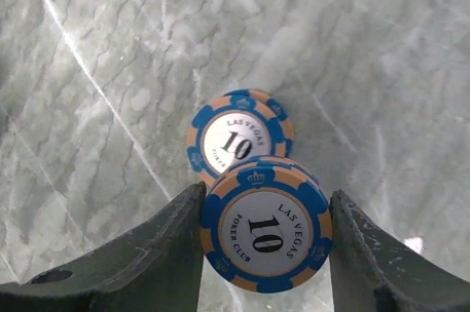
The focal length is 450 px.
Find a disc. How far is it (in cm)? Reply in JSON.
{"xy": [266, 220], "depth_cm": 12.8}
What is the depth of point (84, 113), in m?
0.188
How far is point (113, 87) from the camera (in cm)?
18.8
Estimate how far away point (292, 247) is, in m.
0.130
